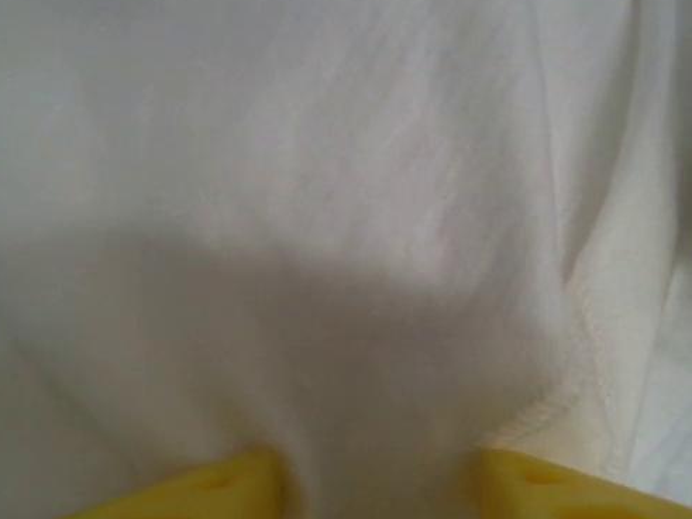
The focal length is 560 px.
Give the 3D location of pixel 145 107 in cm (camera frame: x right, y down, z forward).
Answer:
(-3.0, -2.3, 8.4)

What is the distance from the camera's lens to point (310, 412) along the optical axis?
88 millimetres

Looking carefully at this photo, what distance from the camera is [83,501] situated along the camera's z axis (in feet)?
0.335

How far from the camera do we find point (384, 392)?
3.48 inches

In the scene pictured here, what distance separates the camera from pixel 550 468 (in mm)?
80

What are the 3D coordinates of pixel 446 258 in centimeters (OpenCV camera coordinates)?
(1.6, 0.0, 8.7)

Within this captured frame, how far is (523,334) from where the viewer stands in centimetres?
8.9

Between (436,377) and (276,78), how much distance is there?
53mm

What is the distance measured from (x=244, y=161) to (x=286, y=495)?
53mm

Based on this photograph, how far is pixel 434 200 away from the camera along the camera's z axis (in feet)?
0.284

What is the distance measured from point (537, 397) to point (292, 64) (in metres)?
0.067

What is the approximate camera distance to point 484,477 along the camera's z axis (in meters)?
0.085

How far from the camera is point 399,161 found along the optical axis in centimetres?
8.5

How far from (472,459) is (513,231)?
38 millimetres

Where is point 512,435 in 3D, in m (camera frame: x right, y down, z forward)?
(0.028, 0.030, 0.092)

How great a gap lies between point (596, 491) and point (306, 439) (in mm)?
43

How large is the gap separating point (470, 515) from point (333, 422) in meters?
0.029

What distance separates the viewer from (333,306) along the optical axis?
86mm
